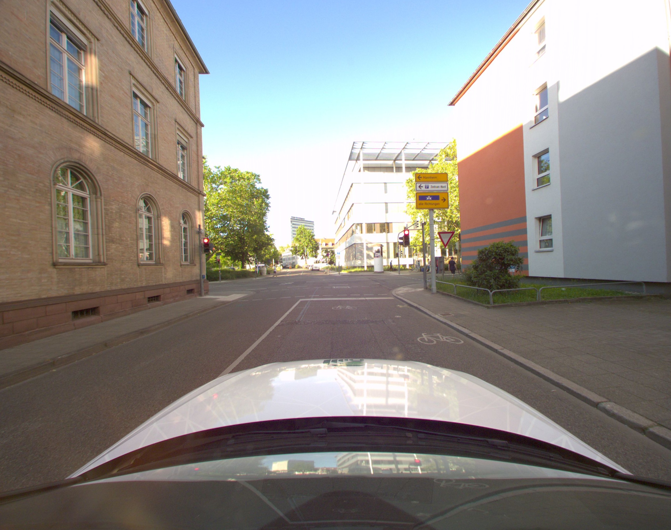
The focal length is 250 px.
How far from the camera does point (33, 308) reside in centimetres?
579

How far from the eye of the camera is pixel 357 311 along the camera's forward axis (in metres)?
8.38

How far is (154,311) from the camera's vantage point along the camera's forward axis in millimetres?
9364

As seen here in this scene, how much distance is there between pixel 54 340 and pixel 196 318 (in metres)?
3.24

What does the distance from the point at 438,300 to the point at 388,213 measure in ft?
132

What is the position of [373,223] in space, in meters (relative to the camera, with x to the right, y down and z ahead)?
(7.02, -8.17, 52.17)

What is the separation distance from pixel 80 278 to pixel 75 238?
3.98ft

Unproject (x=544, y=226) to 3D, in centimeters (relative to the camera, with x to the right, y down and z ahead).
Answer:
(922, -166, 1134)

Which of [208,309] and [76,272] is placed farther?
[208,309]

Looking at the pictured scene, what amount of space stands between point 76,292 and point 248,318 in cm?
460

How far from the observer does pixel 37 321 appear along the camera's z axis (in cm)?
581

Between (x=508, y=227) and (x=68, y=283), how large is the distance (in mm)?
17326

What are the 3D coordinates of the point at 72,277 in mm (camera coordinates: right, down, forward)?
(-7303, 377, 6857)

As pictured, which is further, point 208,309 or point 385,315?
point 208,309

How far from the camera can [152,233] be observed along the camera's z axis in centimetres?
1069

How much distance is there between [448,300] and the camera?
364 inches

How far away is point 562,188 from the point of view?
10070 millimetres

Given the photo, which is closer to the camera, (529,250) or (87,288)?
(87,288)

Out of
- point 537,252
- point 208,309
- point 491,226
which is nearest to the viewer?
point 208,309

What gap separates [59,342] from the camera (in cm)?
558

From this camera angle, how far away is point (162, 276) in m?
10.9

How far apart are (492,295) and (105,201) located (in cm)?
1312

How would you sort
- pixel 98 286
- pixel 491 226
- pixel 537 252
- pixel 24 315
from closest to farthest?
pixel 24 315 < pixel 98 286 < pixel 537 252 < pixel 491 226
